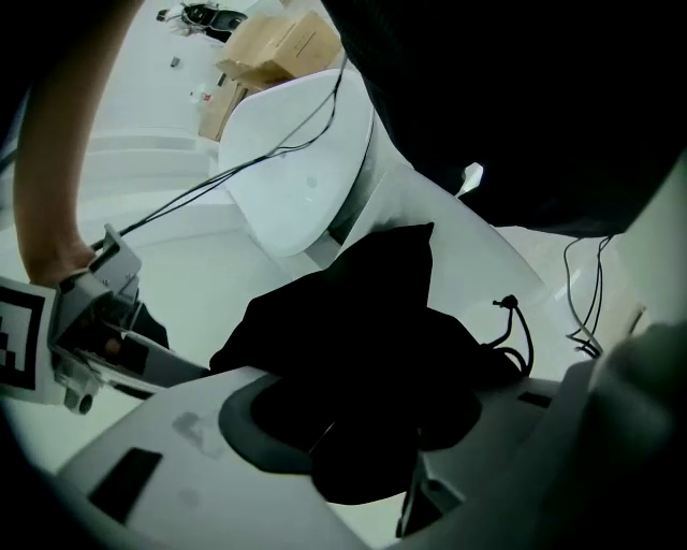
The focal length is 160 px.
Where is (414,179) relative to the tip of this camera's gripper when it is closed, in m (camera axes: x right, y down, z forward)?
(0.086, -0.184, 0.086)

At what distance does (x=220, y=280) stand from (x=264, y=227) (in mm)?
299

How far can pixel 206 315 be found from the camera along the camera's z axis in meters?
0.460

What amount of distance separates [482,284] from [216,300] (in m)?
0.770

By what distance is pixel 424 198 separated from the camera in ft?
0.649

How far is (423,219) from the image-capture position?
0.676 ft

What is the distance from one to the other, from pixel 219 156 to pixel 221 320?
1.134 metres

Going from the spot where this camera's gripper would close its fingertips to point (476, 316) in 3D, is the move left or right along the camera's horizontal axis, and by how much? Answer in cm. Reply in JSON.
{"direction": "right", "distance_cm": 19.2}

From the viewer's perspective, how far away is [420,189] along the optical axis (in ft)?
0.646

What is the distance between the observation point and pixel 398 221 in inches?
8.76

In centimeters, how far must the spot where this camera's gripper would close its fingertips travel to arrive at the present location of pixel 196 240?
96.9

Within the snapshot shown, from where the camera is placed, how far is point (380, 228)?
0.236 metres

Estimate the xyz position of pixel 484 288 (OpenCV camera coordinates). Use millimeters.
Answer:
(197, 20, 191)

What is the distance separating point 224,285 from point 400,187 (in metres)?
0.715

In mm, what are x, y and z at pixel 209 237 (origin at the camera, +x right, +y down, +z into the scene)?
(-729, -195, 707)

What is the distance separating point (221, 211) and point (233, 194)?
128mm

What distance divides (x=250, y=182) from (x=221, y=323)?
0.716 metres

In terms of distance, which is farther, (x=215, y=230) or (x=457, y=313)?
(x=215, y=230)

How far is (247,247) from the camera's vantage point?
0.814 meters

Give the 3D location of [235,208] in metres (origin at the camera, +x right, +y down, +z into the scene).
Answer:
(-0.633, -0.375, 0.787)

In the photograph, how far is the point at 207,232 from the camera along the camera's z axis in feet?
2.346

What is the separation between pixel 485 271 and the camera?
0.184 m

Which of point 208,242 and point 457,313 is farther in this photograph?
point 208,242

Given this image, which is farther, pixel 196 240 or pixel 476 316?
pixel 196 240
